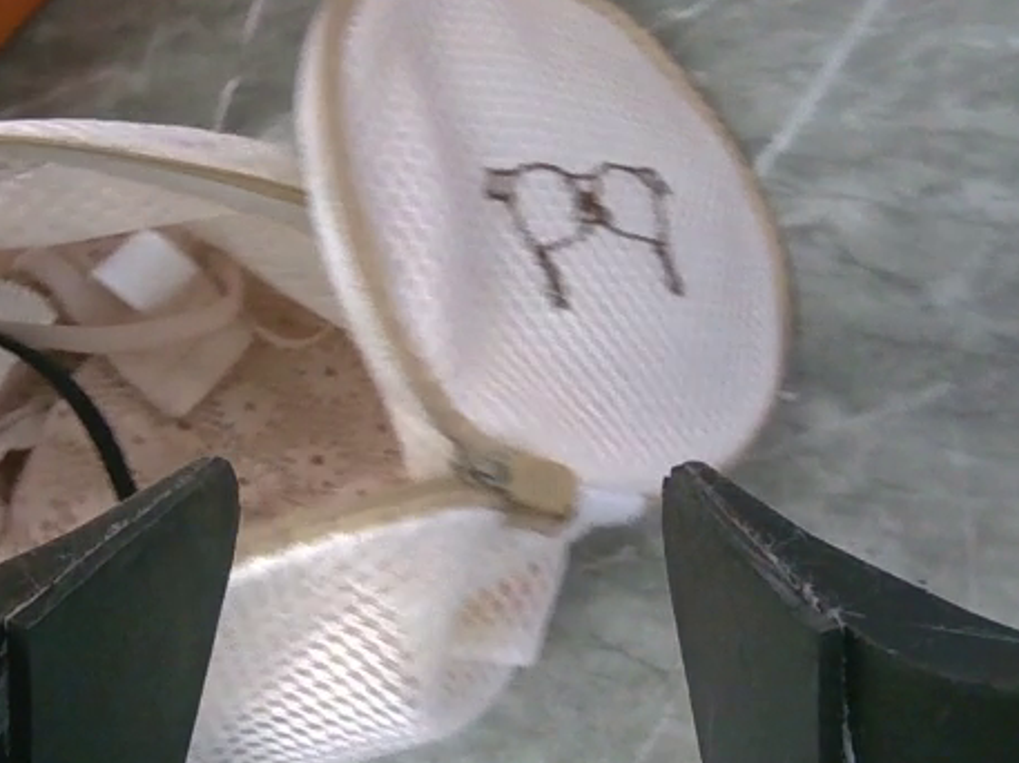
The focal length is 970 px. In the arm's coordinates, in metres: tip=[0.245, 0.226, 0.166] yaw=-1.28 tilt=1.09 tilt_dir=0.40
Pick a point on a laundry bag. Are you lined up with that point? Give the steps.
Laundry bag: pixel (438, 313)
Going straight down, the gripper lands at: (505, 500)
Offset right in the picture ≈ -0.014 m
Offset up in the picture ≈ 0.038 m
Picture right, in the arm's axes = (cos(yaw), sin(yaw)) = (cos(-1.28), sin(-1.28)) = (0.287, -0.958)
Picture up, in the arm's axes = (-sin(yaw), cos(yaw)) = (0.958, 0.287)
Move = offset right × picture right + offset up × picture up = -0.014 × (0.287, -0.958) + 0.038 × (0.958, 0.287) = (0.032, 0.024) m
Target = tip + move = (0.245, 0.226) + (0.032, 0.024) = (0.277, 0.250) m
Distance to move = √(0.032² + 0.024²) = 0.040 m
Lined up (within 0.02 m)? 0.040 ≥ 0.02, so no
